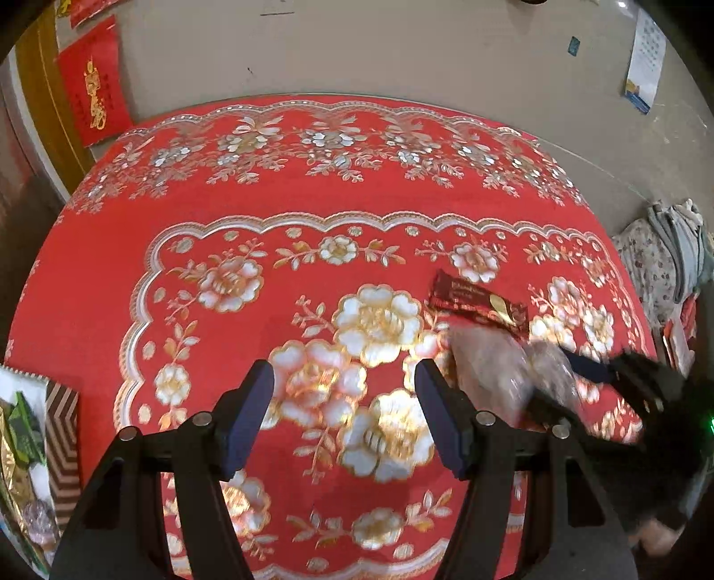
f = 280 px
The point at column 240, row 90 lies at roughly 360 mm from the camera.
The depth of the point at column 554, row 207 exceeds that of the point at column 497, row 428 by 223 mm.
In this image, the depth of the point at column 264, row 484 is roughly 126 mm.
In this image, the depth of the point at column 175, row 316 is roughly 171 mm.
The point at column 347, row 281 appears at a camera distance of 198 mm.
